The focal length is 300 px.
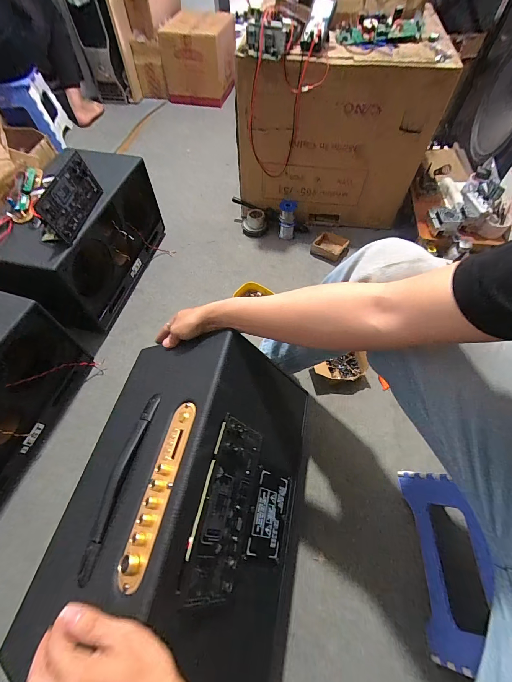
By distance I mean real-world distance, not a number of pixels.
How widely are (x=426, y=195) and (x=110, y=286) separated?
46.14 inches

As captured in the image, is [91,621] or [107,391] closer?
[91,621]

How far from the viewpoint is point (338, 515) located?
2.236 feet

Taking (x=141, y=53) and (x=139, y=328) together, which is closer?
(x=139, y=328)

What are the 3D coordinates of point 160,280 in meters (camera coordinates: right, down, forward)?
(-0.334, -0.213, 1.043)

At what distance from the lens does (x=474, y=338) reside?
0.292 meters

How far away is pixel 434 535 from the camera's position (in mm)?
578

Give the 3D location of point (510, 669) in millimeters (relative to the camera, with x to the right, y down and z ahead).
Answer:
(258, 333, 301)

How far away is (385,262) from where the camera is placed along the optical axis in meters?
0.394

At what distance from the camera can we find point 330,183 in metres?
1.069

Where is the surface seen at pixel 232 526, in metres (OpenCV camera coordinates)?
(-0.032, 0.259, 0.414)

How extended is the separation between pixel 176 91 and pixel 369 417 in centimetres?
224.0

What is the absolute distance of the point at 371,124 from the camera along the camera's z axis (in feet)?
2.939

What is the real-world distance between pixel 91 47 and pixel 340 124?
1.693 metres

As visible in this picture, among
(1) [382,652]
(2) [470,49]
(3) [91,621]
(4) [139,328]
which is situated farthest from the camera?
(2) [470,49]

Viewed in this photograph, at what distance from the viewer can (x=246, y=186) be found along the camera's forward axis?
1074 millimetres

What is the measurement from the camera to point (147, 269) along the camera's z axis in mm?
1065

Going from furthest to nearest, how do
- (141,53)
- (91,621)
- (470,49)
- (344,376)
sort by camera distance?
(141,53) > (470,49) > (344,376) > (91,621)

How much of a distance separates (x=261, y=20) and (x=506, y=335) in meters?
0.968

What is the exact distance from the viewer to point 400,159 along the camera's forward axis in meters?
1.016

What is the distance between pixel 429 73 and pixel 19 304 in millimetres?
1189

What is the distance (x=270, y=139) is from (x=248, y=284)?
1.571 ft
